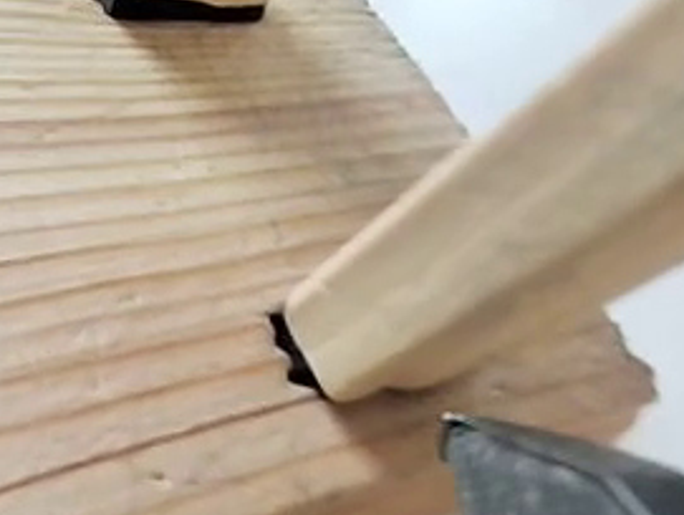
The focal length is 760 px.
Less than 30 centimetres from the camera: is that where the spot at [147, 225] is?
Yes
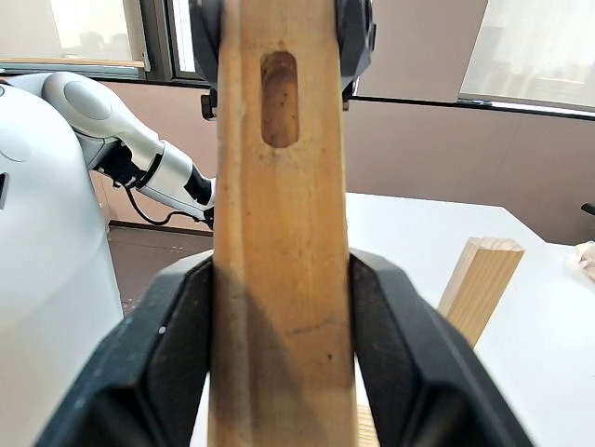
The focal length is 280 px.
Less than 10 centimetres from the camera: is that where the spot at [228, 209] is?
Yes
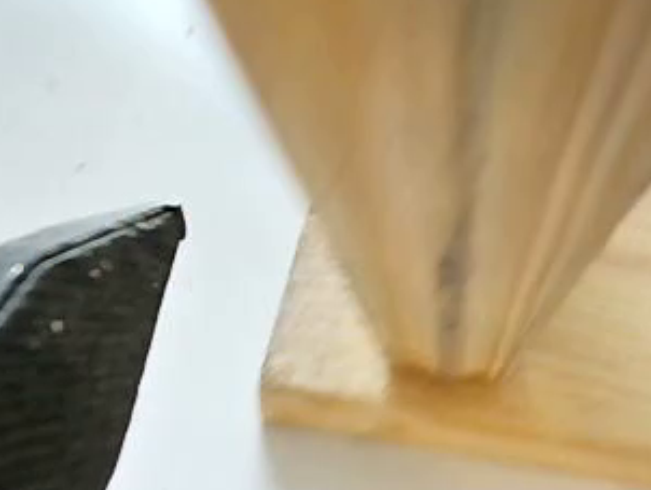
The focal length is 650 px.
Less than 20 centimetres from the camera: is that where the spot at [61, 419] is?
Yes
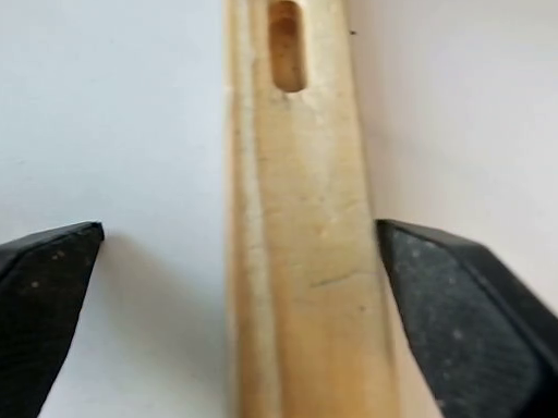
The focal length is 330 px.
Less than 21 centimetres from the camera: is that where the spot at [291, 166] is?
Yes
